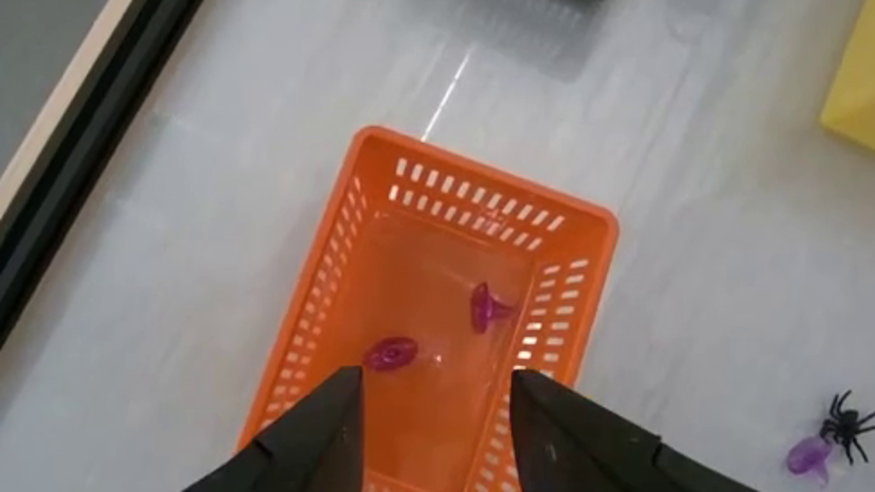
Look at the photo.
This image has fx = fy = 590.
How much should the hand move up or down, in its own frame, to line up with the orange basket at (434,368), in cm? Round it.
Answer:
Down: 7 cm.
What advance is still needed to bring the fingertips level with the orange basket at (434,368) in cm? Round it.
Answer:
~15 cm.
